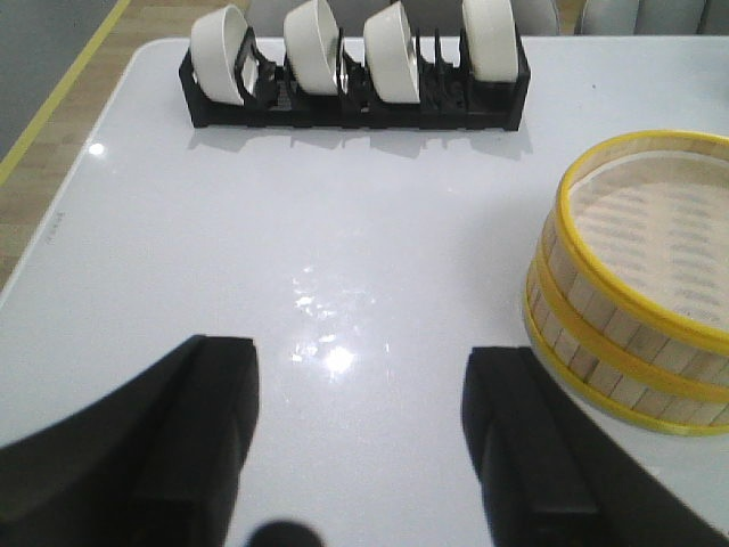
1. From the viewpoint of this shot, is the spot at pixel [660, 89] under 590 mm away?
no
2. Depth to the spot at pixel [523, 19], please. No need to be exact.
approx. 86 cm
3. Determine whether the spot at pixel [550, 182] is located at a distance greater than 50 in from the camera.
no
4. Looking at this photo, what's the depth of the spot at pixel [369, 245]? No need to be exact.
approx. 57 cm
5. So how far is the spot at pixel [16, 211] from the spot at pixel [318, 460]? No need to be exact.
approx. 170 cm
